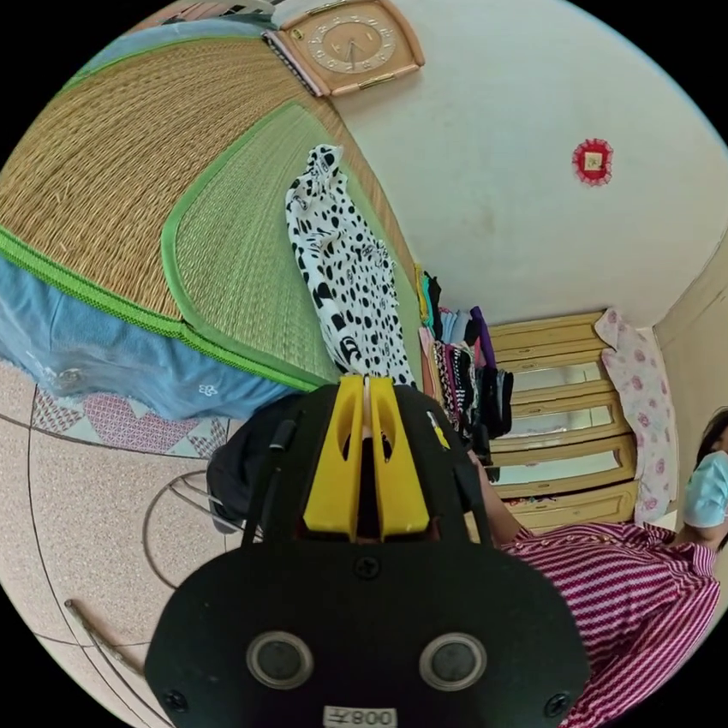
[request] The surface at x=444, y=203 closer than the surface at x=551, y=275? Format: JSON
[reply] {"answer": true}
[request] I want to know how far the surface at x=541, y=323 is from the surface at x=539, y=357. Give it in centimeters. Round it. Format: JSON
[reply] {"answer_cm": 41}
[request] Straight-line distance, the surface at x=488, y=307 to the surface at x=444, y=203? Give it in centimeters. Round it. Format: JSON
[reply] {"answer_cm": 128}
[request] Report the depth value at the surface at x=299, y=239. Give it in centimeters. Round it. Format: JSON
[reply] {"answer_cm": 41}
